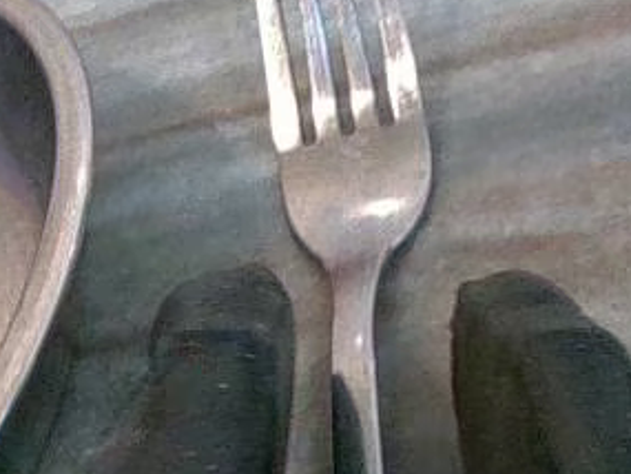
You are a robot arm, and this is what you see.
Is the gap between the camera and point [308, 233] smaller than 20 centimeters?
yes
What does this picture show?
It shows a shiny, silver-coloured fork on a grey, streaky surface, with two dark gripper fingertips on either side of its handle.
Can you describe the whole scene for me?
A shiny four-tined fork lies on a grey-brown surface with streaks like wood grain, its tines pointing toward the top of the picture. Two dark, rounded gripper fingers reach up from the bottom edge, one on each side of the handle. At the left edge, part of an object with a curved, pale rim and a darker inside is visible.
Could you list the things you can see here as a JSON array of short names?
["silver-coloured fork", "two dark gripper fingers", "object with a curved pale rim", "grey-brown streaked surface"]
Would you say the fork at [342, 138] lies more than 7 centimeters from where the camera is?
yes
